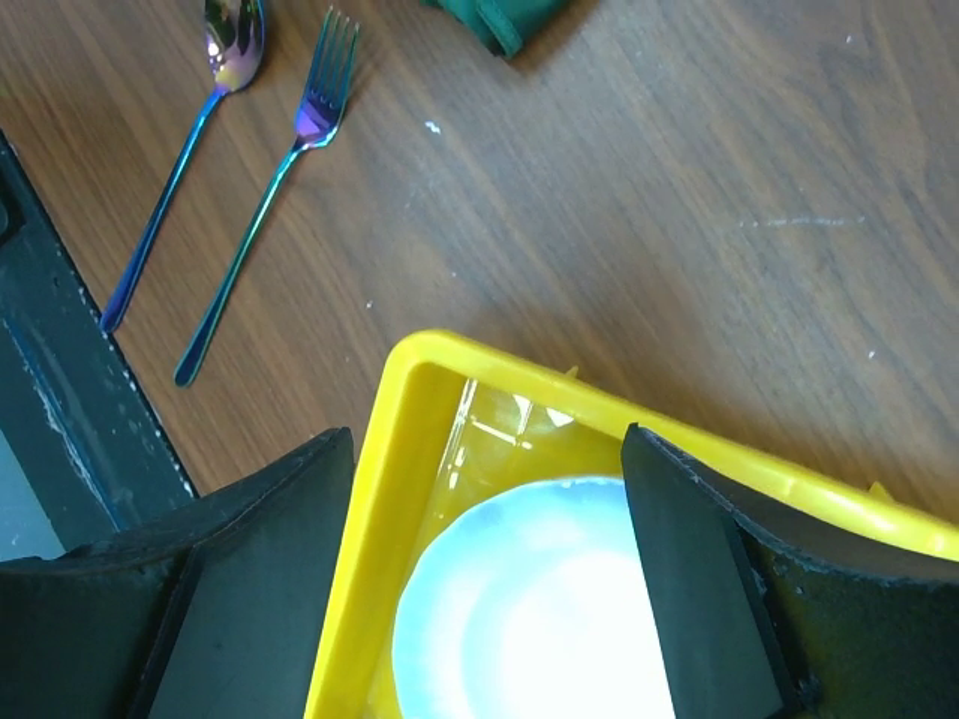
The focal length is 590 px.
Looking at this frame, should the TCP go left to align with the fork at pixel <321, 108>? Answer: yes
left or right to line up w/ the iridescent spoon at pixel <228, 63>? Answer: left
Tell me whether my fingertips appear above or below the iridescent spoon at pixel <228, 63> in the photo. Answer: below
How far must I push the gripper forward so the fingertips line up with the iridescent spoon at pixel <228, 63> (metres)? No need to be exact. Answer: around 0.21 m
